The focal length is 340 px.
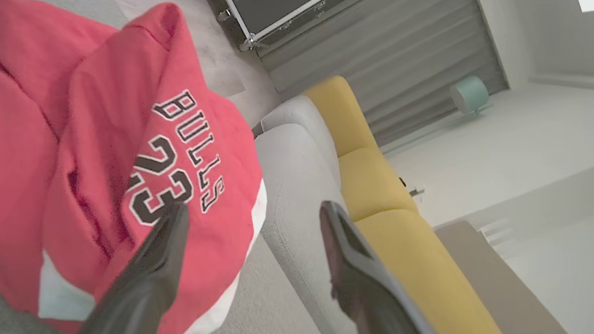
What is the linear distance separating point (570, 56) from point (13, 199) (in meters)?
3.992

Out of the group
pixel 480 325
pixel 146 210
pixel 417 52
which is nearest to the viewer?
pixel 146 210

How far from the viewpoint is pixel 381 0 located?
3.328 metres

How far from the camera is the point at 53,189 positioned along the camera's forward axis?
117mm

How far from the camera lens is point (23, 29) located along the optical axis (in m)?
0.137

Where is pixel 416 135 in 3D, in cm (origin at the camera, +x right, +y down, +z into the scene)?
(117.0, -30.3, 351.8)

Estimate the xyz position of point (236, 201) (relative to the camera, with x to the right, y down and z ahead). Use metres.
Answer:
(-0.037, 0.021, 0.201)

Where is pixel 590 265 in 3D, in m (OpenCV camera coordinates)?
(1.325, 0.448, 1.619)

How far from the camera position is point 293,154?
1.092 metres

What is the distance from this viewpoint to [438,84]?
354.0 centimetres

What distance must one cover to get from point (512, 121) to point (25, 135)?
321.6 centimetres

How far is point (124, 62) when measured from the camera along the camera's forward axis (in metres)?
0.145

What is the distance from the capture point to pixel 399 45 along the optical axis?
343.4cm

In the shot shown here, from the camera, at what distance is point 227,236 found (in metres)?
0.172

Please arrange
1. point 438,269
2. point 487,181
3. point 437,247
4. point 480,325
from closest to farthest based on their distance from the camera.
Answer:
point 480,325
point 438,269
point 437,247
point 487,181

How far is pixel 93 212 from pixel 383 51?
11.913ft

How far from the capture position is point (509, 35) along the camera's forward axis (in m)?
3.420

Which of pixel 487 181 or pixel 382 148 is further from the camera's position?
pixel 382 148

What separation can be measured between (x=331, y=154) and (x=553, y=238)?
1246 mm

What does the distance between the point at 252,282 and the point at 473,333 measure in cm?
84.0

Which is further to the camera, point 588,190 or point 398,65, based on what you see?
point 398,65

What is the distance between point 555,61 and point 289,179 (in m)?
3.541

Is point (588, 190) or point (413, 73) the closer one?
point (588, 190)
